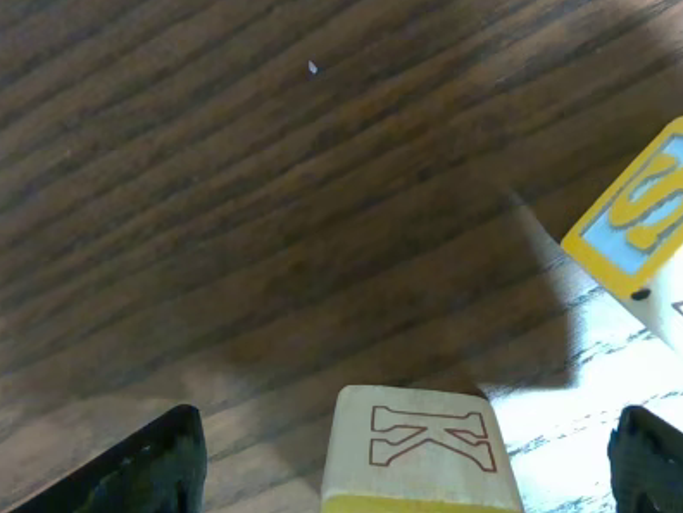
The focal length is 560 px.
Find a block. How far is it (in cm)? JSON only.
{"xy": [419, 487], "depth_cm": 8.0}
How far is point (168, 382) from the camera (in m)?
0.10
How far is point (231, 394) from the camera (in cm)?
10.6
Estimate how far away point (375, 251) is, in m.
0.10
